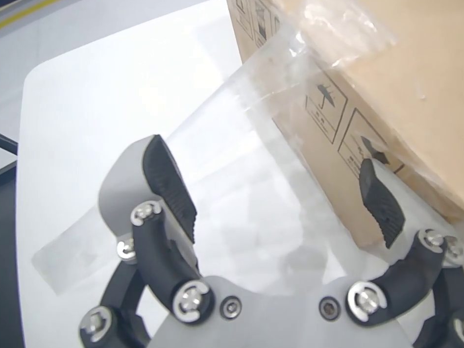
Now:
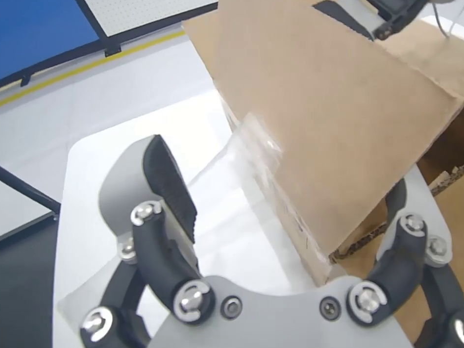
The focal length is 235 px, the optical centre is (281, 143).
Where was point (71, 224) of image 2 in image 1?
[32, 169]
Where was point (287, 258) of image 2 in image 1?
[313, 206]
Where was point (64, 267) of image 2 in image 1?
[29, 222]
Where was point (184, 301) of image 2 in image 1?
on the gripper
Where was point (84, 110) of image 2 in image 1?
[54, 49]
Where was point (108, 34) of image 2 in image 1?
out of view
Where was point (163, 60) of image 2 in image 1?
out of view
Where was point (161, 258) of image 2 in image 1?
on the gripper
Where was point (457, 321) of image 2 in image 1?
on the gripper
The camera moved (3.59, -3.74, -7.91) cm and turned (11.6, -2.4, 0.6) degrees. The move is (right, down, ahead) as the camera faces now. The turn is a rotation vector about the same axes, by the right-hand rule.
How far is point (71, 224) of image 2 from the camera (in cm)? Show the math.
Same point in image 1: (32, 169)
Lens distortion: too large to triangulate
Depth by eye ≈ 34.5 cm
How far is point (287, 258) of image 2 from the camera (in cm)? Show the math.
Same point in image 1: (313, 206)
Lens distortion: small
Without the rotation = (313, 206) rotated by (-11.6, 2.4, -0.6) degrees = (327, 261)
Disparity in x = 327 - 287 = 40 px
Pixels from centre = 327 - 281 = 46 px
Depth = (focal length * move right - pixels from centre * move ahead) / disparity = (235 * 3.59 - 46 * (-7.91)) / 40 = (843.65 - (-363.86)) / 40 = 1207.51 / 40 = 30.2 cm
